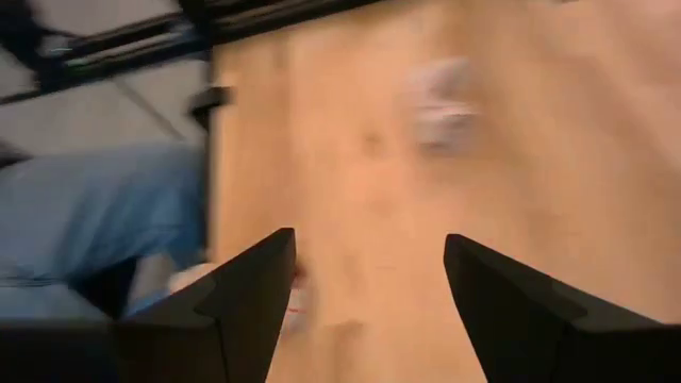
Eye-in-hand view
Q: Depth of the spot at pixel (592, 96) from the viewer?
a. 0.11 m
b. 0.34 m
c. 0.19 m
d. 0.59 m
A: b
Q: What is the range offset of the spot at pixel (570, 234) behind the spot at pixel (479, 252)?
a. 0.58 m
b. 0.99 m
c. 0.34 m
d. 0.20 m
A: d
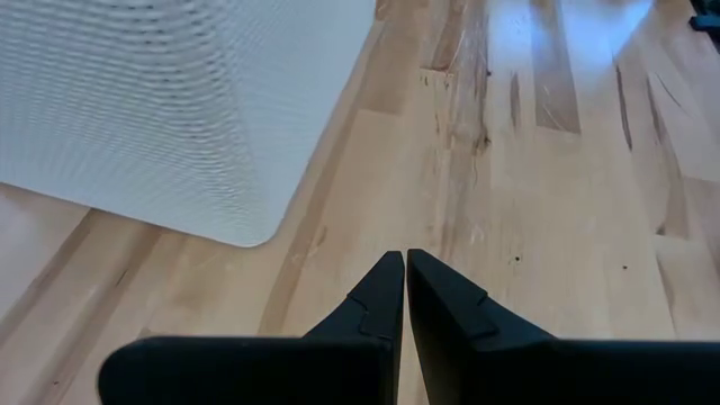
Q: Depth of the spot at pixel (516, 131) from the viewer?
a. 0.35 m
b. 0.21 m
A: a
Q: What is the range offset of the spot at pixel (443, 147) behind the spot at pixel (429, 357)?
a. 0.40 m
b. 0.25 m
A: b
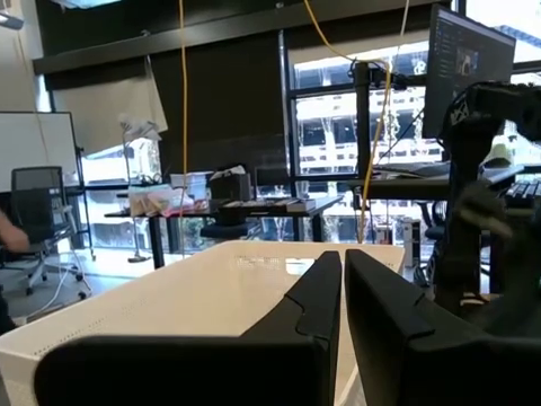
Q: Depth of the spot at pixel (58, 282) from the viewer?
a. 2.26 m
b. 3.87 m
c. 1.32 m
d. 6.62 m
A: b
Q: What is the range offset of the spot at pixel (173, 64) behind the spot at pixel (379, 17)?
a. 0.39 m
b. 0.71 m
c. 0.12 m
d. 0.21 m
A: b
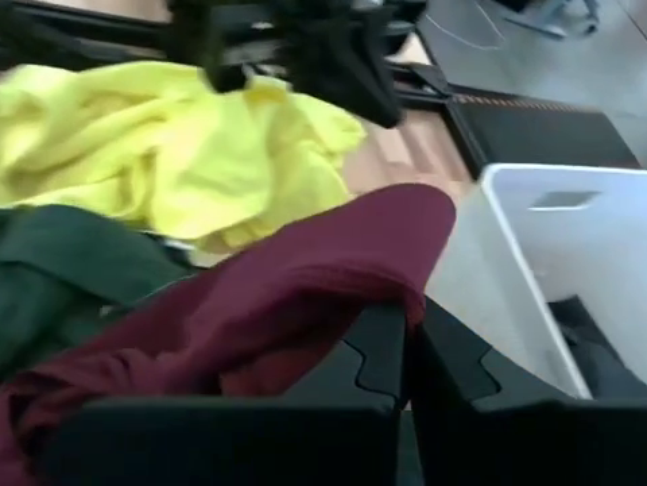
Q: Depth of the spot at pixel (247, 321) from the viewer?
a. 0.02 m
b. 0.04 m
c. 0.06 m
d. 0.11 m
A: d
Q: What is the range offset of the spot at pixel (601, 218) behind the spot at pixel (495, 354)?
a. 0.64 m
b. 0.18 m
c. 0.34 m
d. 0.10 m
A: c
